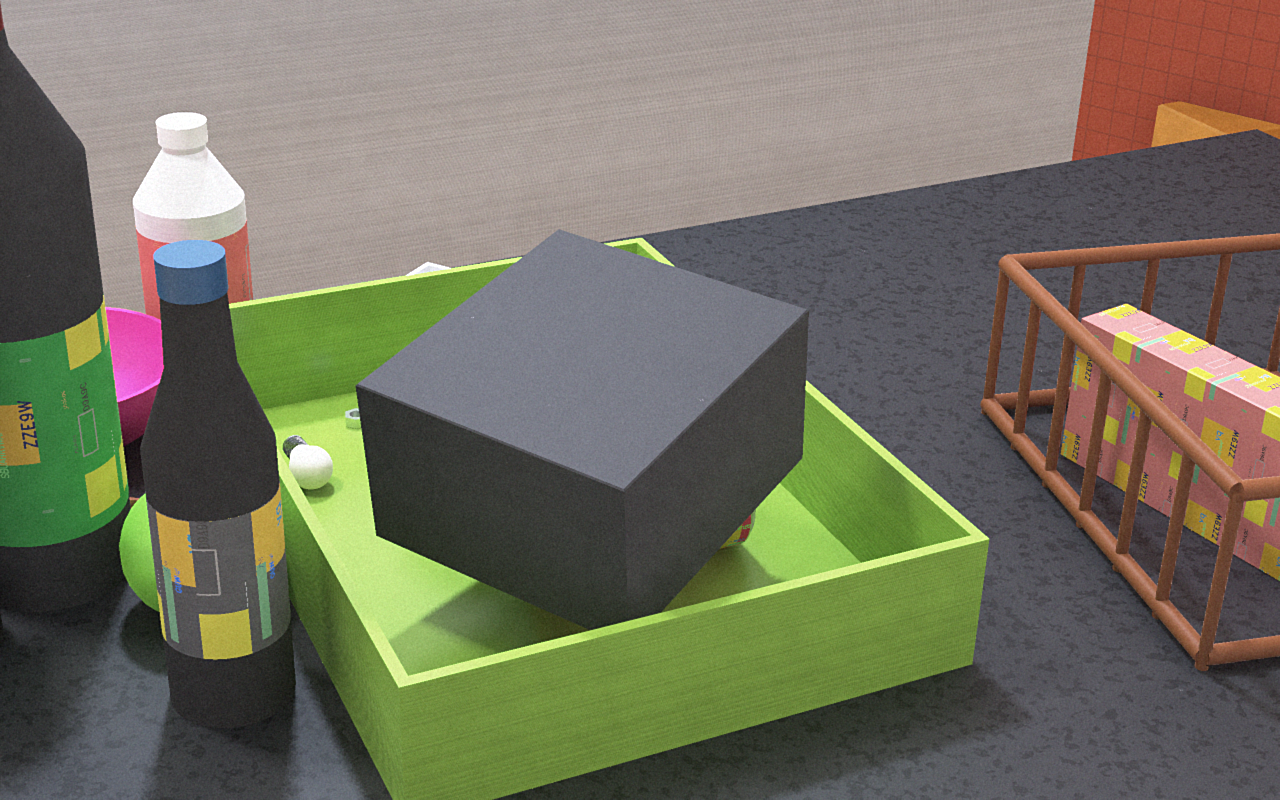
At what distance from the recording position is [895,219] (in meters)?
1.433

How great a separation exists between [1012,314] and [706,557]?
47.5 centimetres

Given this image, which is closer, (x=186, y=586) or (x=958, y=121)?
(x=186, y=586)

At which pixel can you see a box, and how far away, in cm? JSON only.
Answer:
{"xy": [586, 428], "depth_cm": 82.7}

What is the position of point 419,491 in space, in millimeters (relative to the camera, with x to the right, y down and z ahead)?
(-107, 44, 874)

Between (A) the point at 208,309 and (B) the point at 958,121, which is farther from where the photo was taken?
(B) the point at 958,121

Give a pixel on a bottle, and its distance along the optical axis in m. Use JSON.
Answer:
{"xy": [214, 507], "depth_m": 0.799}

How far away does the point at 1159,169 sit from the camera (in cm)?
154.6

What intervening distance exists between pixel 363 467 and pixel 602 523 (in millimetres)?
296

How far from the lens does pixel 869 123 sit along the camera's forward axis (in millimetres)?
1766

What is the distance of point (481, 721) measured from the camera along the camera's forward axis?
793mm

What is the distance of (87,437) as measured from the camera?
2.979ft

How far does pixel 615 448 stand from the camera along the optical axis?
81.5 cm

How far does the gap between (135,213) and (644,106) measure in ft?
2.064

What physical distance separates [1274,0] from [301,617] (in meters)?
2.585

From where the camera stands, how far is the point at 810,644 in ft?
2.819

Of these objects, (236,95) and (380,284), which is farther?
(236,95)

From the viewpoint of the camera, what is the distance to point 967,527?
888mm

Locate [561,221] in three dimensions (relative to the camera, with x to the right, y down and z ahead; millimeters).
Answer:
(-72, -163, 1657)
